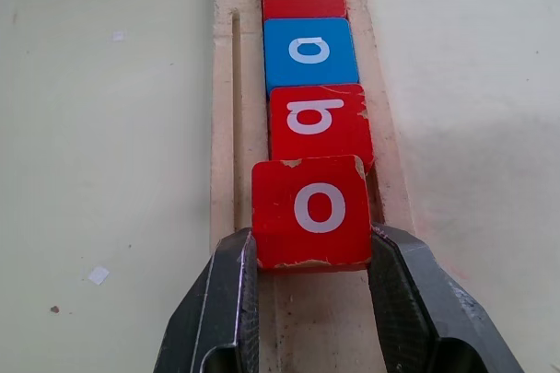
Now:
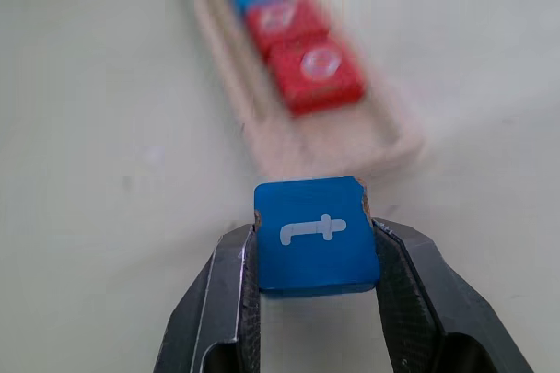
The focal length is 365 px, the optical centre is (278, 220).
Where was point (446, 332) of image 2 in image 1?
on the gripper
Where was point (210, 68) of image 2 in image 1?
[212, 162]
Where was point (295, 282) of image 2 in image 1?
moved
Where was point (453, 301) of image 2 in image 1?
on the gripper
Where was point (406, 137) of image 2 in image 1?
hidden
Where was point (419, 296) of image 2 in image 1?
on the gripper
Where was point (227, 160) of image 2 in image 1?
hidden
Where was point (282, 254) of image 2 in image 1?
moved
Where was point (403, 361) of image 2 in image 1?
on the gripper
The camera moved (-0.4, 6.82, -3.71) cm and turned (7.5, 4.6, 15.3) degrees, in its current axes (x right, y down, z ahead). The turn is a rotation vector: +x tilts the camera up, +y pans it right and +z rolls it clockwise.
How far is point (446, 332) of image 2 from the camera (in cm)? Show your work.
Same point in image 1: it moves with the camera, so can't triangulate
Depth ≈ 5.8 cm
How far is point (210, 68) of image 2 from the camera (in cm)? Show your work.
Same point in image 1: (212, 162)
Lens distortion: small
Without the rotation = (212, 162) rotated by (-7.5, -4.6, -15.3) degrees = (175, 233)
Shift in y = 233 - 68 = 165 px
Pixels from centre = 233 - 220 = 13 px
Depth = (focal length · move down - pixels from centre · move ahead) / shift = (365 · 6.82 - 13 · (-3.71)) / 165 = (2489.3 - (-48.23)) / 165 = 2537.53 / 165 = 15.4 cm
